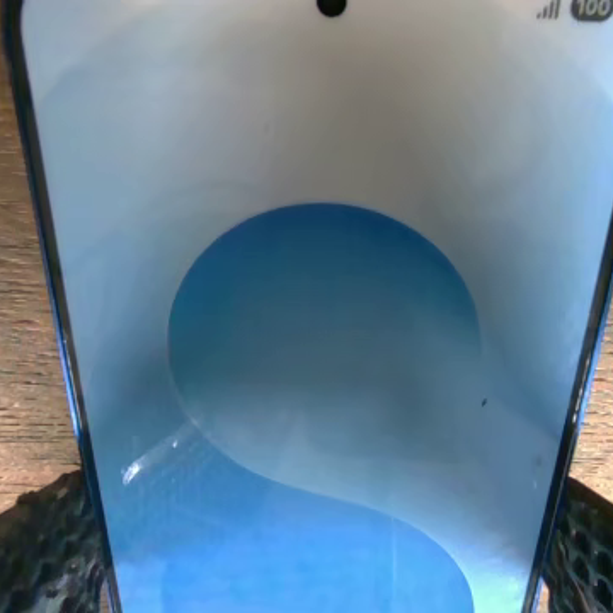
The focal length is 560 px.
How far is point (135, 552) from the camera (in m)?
0.085
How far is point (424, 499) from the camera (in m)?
0.083
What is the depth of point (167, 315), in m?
0.073
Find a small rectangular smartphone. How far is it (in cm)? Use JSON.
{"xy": [332, 171], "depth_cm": 6.8}
